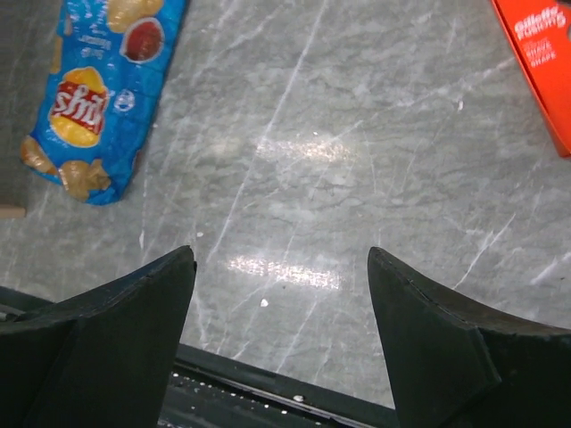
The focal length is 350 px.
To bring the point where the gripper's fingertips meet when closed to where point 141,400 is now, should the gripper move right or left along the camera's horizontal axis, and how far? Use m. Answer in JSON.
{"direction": "left", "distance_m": 0.037}

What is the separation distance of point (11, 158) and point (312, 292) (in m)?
0.502

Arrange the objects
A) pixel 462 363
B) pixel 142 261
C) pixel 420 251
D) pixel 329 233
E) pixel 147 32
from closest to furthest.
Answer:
1. pixel 462 363
2. pixel 420 251
3. pixel 329 233
4. pixel 147 32
5. pixel 142 261

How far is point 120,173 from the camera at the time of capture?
1.362 feet

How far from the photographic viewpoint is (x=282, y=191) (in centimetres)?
35.8

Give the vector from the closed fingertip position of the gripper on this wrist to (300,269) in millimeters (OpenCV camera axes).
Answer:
(13, 40, 205)

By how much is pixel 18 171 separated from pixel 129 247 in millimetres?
242

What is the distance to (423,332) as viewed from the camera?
84 mm

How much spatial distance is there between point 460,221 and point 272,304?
0.654 ft

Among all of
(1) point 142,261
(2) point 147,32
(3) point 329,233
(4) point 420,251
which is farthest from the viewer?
(1) point 142,261

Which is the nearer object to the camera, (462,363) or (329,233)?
(462,363)

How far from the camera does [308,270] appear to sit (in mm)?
351

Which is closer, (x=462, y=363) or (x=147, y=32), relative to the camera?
(x=462, y=363)

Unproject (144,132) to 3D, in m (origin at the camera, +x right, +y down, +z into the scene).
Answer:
(-0.175, -0.094, 0.411)

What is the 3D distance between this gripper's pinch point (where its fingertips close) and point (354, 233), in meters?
0.194

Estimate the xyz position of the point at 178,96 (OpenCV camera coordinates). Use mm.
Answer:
(-131, -133, 402)

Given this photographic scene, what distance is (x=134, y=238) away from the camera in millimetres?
436

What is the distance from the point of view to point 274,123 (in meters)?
0.359

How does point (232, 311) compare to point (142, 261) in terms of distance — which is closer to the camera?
point (232, 311)

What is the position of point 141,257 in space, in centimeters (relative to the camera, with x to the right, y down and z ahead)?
(-18.7, 5.6, 43.3)

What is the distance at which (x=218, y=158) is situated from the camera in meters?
0.385

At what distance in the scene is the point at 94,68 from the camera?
1.360 feet

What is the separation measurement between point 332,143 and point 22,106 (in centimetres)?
47.3

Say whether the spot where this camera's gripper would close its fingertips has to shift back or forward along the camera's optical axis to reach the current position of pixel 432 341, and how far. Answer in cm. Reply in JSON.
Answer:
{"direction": "back", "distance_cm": 7.0}

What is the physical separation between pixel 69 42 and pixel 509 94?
488 mm

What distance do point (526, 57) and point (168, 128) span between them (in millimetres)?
356

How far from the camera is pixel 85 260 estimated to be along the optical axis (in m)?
0.471
